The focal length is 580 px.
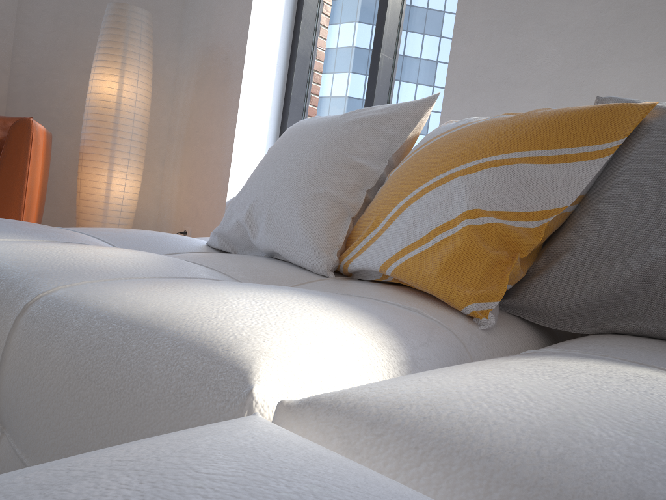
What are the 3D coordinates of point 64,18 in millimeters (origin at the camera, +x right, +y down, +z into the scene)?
(-1657, -1428, 3562)

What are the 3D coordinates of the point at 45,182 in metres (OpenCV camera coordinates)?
(-1.49, -0.35, 2.98)

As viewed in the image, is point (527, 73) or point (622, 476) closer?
point (622, 476)

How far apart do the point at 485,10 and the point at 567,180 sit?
1626 mm

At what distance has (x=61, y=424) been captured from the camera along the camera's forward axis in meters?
0.58

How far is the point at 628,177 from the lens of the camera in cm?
91

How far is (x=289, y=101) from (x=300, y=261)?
2.47 m

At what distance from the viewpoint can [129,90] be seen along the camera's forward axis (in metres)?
3.14

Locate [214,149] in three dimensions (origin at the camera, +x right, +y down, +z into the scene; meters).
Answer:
(-0.69, -0.59, 3.36)

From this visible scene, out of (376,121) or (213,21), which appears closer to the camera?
(376,121)

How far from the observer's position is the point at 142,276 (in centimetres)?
83

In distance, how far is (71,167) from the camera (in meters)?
3.62

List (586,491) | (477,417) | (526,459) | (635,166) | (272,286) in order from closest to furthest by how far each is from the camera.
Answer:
(586,491), (526,459), (477,417), (272,286), (635,166)

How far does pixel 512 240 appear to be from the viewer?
92 cm

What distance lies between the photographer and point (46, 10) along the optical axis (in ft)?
11.6

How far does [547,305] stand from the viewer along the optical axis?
0.92m

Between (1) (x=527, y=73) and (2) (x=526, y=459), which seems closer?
(2) (x=526, y=459)

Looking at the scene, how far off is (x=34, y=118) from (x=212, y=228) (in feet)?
4.50

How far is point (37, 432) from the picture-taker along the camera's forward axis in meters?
0.61

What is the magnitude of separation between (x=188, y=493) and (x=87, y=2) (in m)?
4.00

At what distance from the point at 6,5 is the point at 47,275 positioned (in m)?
3.49

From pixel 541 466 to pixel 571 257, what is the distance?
638mm

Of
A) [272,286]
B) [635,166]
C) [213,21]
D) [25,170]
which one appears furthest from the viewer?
[213,21]
